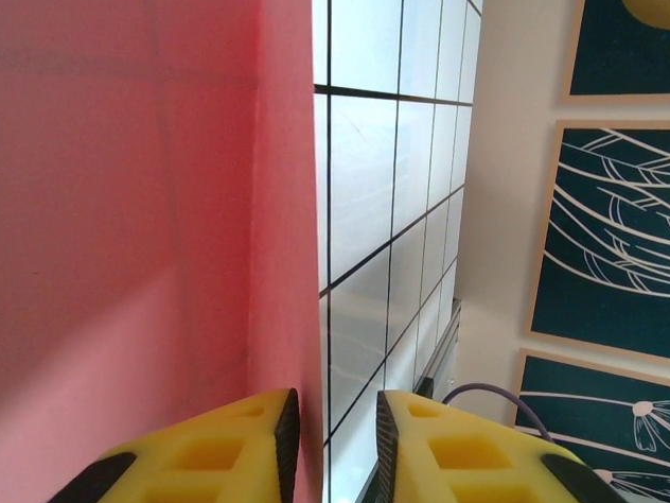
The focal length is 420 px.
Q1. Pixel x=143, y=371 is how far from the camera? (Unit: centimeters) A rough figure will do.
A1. 12 cm

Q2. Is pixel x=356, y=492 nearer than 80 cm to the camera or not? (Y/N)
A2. Y

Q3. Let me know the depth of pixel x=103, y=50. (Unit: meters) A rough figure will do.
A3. 0.10 m

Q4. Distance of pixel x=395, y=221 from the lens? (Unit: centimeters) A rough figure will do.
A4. 31 cm

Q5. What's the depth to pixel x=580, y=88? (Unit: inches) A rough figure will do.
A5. 21 in

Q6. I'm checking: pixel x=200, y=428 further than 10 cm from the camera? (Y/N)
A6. N

